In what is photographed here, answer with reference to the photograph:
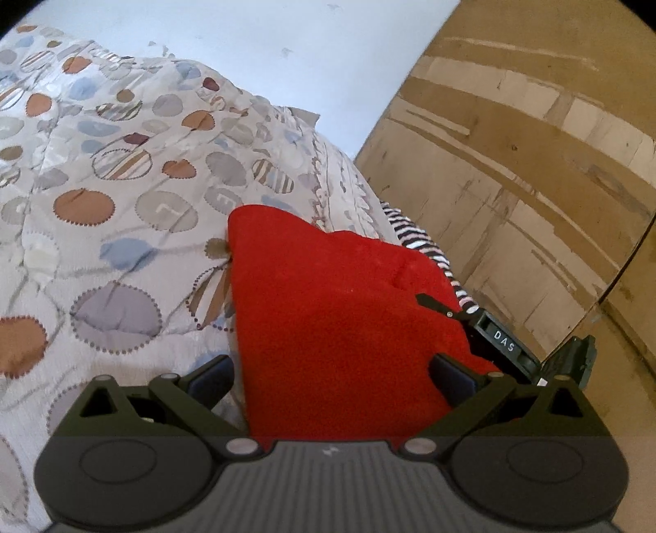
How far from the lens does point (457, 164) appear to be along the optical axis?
0.960m

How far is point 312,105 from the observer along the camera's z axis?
1.277 m

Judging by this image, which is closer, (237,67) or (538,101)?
(538,101)

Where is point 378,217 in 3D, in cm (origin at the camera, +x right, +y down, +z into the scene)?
(9.1, -13.1, 58.4)

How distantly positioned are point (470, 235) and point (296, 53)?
1.090 m

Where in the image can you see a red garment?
(328, 295)

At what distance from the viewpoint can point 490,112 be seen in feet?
2.774

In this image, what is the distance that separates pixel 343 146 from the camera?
146.8 cm

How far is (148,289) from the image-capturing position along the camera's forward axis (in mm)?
190

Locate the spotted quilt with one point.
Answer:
(103, 205)

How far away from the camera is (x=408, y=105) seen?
1236mm

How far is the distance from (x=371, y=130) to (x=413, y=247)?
1.049 m

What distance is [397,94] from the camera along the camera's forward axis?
51.96 inches

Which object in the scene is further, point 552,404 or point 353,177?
point 353,177

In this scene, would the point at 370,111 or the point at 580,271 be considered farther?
the point at 370,111

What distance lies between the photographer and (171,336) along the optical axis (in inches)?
6.98

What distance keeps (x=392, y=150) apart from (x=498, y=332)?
1272mm

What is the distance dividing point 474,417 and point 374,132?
1597mm

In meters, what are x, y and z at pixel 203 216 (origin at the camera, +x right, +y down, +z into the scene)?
(-0.133, -0.070, 0.290)

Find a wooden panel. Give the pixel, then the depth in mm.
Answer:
(533, 164), 704 mm
